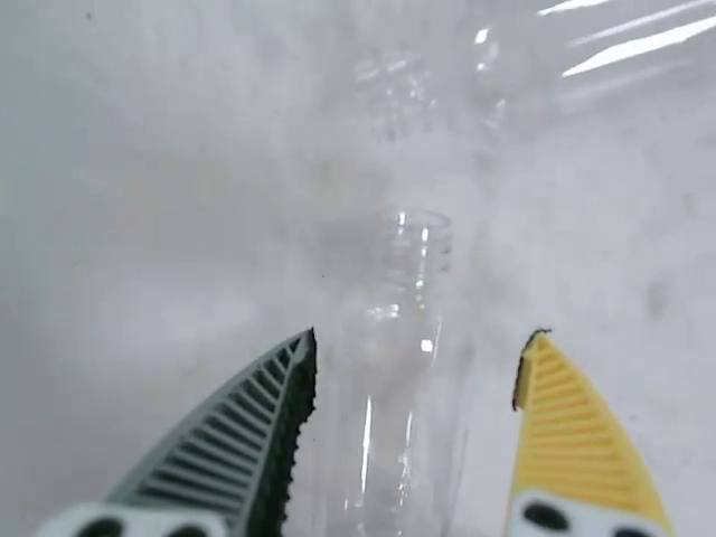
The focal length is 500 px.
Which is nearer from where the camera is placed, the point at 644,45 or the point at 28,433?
the point at 644,45

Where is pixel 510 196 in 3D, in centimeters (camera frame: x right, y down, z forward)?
(4.1, -2.1, 13.8)

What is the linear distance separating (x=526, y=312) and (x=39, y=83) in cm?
14.9

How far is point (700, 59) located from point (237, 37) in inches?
4.58

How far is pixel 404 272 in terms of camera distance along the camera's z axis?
147 millimetres

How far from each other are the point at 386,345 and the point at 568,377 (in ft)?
0.19

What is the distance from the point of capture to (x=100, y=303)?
15.6cm

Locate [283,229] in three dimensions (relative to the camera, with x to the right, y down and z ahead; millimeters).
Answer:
(-22, -12, 145)

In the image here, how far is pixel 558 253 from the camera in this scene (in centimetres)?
14.2

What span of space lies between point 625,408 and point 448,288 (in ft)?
0.23

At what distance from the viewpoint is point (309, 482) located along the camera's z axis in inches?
6.81

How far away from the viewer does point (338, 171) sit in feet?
0.45

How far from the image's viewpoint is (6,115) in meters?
0.14

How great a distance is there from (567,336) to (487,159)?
5.8 centimetres

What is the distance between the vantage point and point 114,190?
0.14m

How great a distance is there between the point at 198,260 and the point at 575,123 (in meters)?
0.11

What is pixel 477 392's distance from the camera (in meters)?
0.16

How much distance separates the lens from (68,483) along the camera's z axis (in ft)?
0.59

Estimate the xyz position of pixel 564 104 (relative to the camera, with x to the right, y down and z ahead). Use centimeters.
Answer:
(5.2, -4.3, 13.0)
